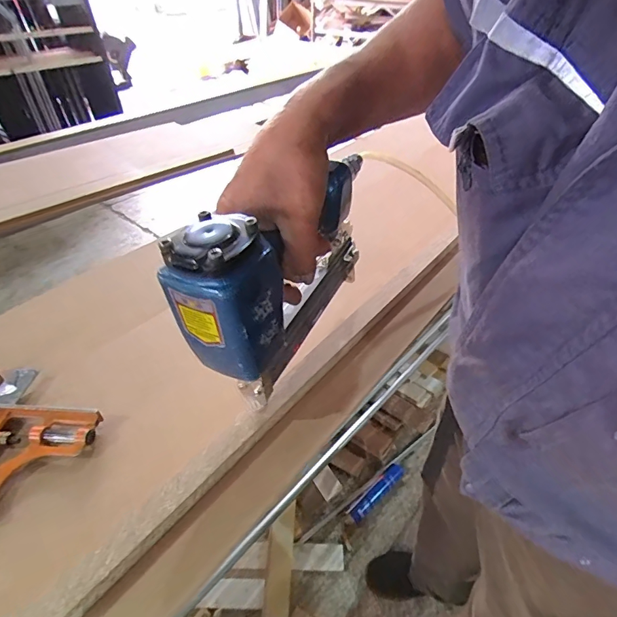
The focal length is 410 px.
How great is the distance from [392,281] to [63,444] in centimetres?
37.7

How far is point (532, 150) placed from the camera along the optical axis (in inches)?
7.91

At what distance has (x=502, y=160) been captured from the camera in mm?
203

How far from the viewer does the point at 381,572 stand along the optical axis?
109.8cm

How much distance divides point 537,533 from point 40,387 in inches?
19.98

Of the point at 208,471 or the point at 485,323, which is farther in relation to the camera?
the point at 208,471

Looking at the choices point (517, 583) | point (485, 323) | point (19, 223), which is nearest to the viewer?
point (485, 323)

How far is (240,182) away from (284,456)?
0.728 ft

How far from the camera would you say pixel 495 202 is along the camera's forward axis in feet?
0.749

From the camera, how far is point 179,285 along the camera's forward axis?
0.237 m

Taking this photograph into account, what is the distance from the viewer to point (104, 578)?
0.265 metres

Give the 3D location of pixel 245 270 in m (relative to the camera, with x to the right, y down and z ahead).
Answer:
(-0.036, -0.022, 0.236)

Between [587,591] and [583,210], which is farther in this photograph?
[587,591]

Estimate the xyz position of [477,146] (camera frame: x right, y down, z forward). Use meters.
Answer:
(0.095, -0.091, 0.228)

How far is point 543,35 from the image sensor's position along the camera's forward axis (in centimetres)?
21.3

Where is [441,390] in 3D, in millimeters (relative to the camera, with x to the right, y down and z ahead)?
(479, 292, 1475)

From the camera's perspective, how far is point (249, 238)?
245 mm

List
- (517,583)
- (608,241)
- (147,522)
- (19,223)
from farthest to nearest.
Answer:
(19,223) > (517,583) > (147,522) > (608,241)

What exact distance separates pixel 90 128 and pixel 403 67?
976mm

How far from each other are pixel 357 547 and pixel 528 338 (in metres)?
1.117

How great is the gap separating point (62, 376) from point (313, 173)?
0.328 m

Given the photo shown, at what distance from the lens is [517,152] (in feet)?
0.660

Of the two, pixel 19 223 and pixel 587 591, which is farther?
pixel 19 223
